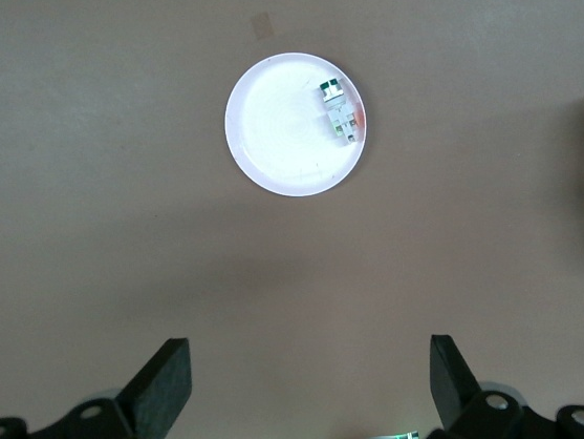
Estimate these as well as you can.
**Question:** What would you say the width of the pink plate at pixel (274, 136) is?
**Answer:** 0.188 m

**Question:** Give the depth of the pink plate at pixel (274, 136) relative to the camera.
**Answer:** 0.549 m

